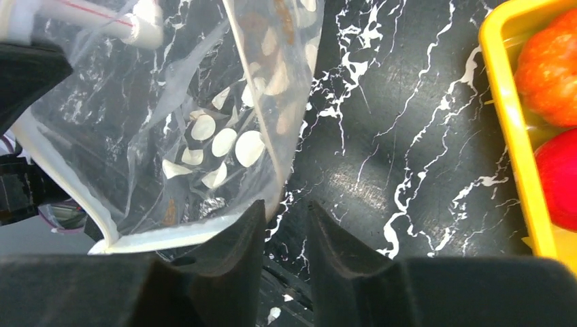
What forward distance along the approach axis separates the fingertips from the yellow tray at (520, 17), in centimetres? 12.4 cm along the approach axis.
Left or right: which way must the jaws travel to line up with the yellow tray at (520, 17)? Right for the yellow tray at (520, 17).
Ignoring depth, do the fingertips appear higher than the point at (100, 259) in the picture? Yes.
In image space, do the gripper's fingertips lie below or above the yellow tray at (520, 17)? In the photo, the gripper's fingertips are below the yellow tray at (520, 17).
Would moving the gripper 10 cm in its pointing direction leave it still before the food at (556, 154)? No.
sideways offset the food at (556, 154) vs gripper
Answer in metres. 0.197 m right or so.
